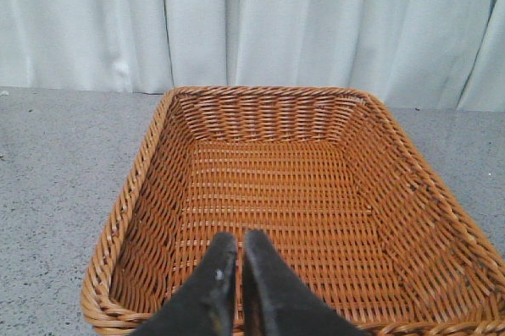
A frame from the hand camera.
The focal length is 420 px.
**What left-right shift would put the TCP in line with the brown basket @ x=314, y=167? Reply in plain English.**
That's 8.5 centimeters to the right.

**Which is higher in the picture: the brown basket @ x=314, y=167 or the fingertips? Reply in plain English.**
The brown basket @ x=314, y=167 is higher in the picture.

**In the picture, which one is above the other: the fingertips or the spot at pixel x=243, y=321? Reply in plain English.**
In the picture, the fingertips are above the spot at pixel x=243, y=321.

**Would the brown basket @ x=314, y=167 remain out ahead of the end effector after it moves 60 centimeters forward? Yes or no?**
no

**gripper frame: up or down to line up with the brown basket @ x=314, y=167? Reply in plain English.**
It's down.

